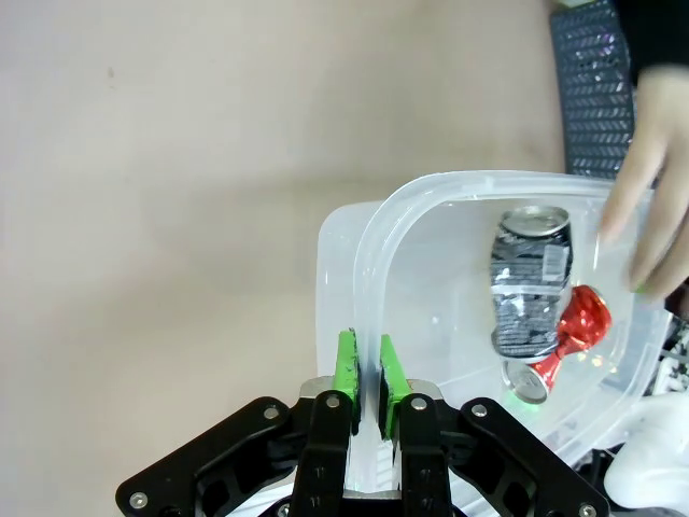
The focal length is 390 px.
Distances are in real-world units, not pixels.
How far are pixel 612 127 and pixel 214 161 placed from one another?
1.555 ft

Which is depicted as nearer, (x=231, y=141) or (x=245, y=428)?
(x=245, y=428)

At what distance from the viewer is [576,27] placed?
0.402 m

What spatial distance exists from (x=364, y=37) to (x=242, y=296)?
0.271m

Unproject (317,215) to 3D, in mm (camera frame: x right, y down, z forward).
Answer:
(-25, -43, 348)

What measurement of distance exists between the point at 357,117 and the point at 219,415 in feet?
1.017

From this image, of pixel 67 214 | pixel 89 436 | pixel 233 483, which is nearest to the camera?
pixel 233 483

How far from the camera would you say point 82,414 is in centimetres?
28.0

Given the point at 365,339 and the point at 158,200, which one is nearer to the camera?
the point at 365,339

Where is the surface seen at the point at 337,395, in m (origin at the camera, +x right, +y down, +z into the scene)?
(-0.002, 0.038, 0.109)

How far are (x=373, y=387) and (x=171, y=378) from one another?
245 millimetres

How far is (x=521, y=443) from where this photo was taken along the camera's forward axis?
8.9 centimetres

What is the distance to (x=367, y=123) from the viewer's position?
1.161ft

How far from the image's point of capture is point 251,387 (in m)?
0.349

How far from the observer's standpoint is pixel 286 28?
0.994ft

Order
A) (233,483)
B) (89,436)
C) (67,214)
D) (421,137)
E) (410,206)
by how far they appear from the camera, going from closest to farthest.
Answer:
(233,483), (410,206), (67,214), (89,436), (421,137)

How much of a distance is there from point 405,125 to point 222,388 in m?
0.310

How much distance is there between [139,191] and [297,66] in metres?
0.173

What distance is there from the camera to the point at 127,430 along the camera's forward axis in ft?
0.990

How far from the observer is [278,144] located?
321 mm

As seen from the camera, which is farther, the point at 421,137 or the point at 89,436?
the point at 421,137

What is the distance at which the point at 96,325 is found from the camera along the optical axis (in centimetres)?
27.8

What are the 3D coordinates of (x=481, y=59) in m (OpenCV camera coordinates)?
(0.164, -0.244, 0.402)
